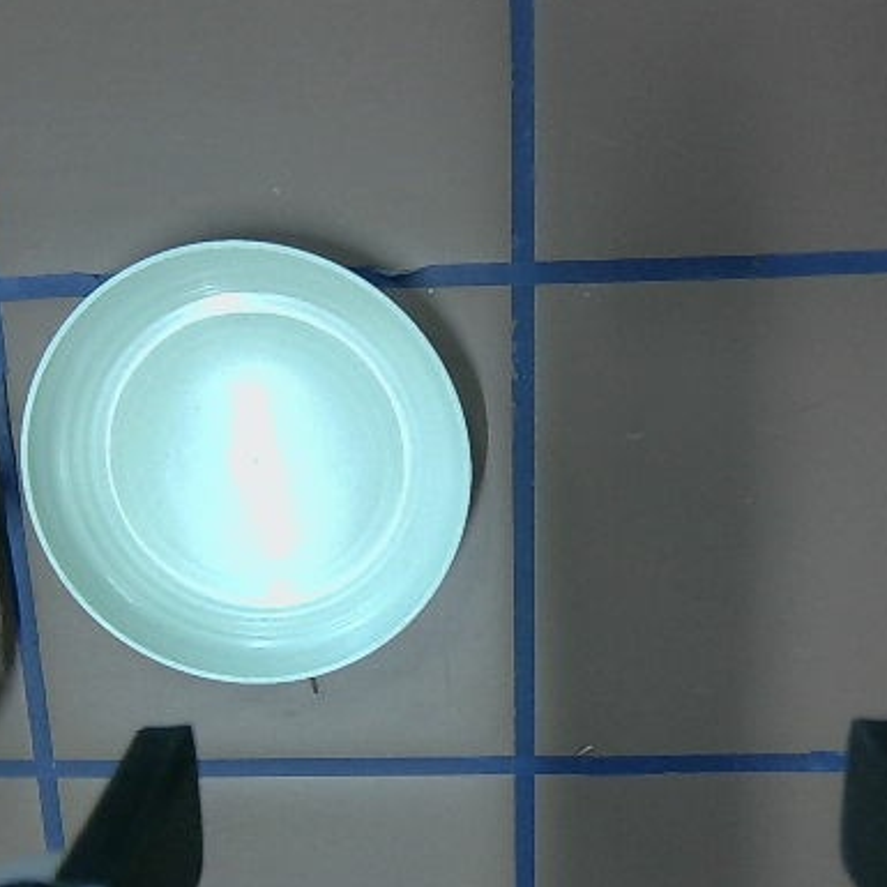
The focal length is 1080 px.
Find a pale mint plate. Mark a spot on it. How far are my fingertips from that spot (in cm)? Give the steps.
Where the fingertips would meet: at (520, 744), depth ≈ 15.9 cm
Pale mint plate: at (247, 445), depth ≈ 48.3 cm
Forward = object depth - fingertip depth = 48.3 - 15.9 = 32.4 cm
Right of the fingertips ≈ -9.9 cm
Down from the fingertips ≈ -5.5 cm
Straight-line distance = √(forward² + right² + down²) = √(32.4² + (-9.9)² + (-5.5)²) = 34.3 cm
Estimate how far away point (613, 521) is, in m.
0.492
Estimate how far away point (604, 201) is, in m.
0.457
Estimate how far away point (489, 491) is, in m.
0.490
